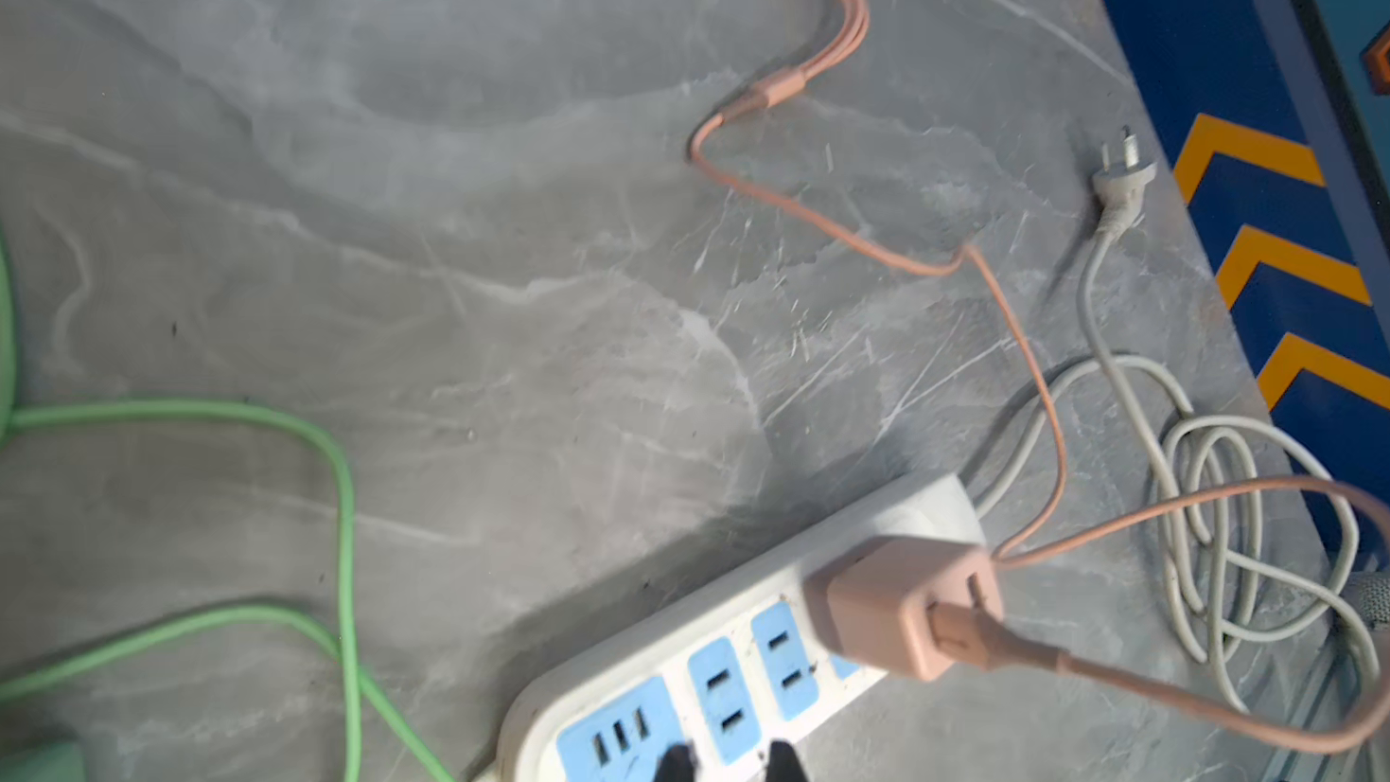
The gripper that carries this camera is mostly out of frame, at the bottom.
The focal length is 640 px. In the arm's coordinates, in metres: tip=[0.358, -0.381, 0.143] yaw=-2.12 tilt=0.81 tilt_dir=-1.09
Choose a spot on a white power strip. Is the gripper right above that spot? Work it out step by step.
White power strip: at (725, 677)
Where the gripper would land: (563, 668)
Error right in the picture ≈ 0.049 m
Error up in the picture ≈ -0.005 m
Picture right, in the arm's axes = (cos(yaw), sin(yaw)) = (cos(-2.12), sin(-2.12)) = (-0.522, -0.853)
Picture up, in the arm's axes = (-sin(yaw), cos(yaw)) = (0.853, -0.522)
Move = error right × picture right + error up × picture up = 0.049 × (-0.522, -0.853) + (-0.005) × (0.853, -0.522) = (-0.030, -0.039) m
Goal = tip + move = (0.358, -0.381) + (-0.030, -0.039) = (0.328, -0.420) m
Length of the move = √((-0.030)² + (-0.039)²) = 0.049 m
Lined up (within 0.02 m)? 0.049 ≥ 0.02, so no
